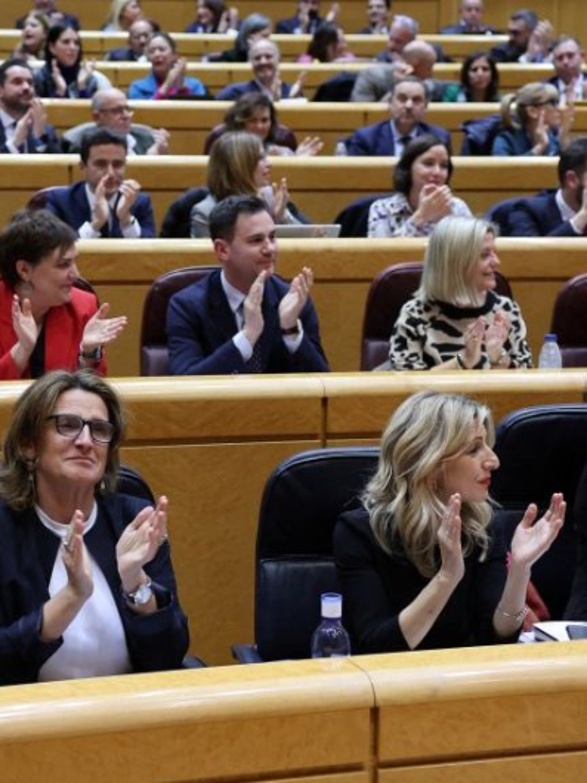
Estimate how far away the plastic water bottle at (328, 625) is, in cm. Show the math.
Edge pixels: (331, 592), (330, 657)
Actual span ≈ 11.5 cm
Span in pixels = √((331 − 330)² + (657 − 592)²) = 65 px
Focal length ≈ 1600 px
Depth = focal length × actual span / span in pixels = 1600 × 11.5 / 65 = 283.1 cm
